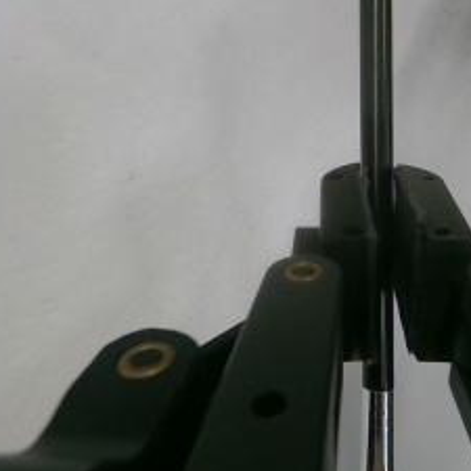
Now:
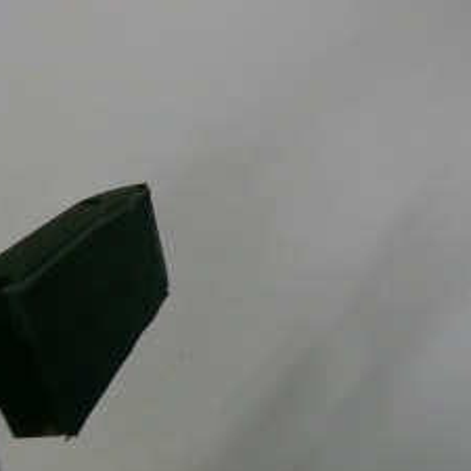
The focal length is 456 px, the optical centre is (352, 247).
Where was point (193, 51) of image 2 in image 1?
out of view
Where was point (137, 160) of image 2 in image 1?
out of view
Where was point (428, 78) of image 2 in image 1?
[106, 194]
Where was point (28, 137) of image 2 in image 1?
out of view
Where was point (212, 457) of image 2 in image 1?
out of view
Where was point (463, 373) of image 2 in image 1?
out of view
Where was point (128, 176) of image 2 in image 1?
out of view
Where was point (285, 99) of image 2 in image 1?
out of view
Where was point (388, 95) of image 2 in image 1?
[50, 231]
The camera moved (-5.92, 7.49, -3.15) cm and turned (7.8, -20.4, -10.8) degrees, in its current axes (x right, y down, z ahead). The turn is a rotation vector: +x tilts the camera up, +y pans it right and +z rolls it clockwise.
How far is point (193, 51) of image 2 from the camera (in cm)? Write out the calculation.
In image 1: out of view, so can't triangulate
Depth by eye: about 22.3 cm
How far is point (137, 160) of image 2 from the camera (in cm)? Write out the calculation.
In image 1: out of view, so can't triangulate
Depth by eye: about 19.9 cm
